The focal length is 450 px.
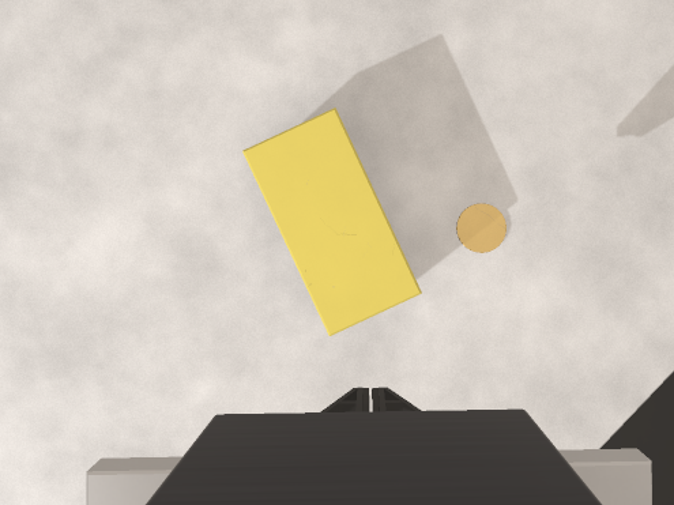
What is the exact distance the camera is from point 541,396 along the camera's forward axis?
0.765 ft

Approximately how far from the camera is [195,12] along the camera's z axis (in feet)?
0.749

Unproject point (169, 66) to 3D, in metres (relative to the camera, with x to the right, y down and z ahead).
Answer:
(-0.086, -0.097, 0.232)

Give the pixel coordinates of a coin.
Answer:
(481,227)

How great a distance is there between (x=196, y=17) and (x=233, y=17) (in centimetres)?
1.9

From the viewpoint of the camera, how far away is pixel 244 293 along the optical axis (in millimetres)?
240

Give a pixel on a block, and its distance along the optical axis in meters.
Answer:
[332,222], 0.198 meters

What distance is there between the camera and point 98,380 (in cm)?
25.1

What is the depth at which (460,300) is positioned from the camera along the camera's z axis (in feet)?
0.760

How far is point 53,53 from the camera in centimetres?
23.6

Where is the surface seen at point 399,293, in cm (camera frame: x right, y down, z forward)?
(2.8, 1.8, 19.9)

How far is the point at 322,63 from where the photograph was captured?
0.740 ft

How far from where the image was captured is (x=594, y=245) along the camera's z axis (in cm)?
22.3
